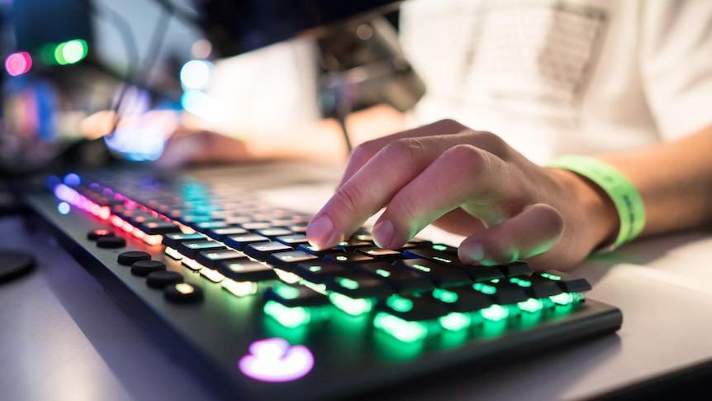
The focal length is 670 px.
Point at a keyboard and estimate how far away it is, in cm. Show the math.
Pixel: (300, 293)
Edges: (31, 206), (614, 330)
Apparent size = sqrt((614 - 31)^2 + (330 - 206)^2) = 596 px
Real size: about 33.0 cm
Depth = focal length * real size / apparent size = 670 * 33.0 / 596 = 37.1 cm
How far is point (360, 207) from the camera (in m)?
0.451
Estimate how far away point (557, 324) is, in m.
0.356
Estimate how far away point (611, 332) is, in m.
0.383
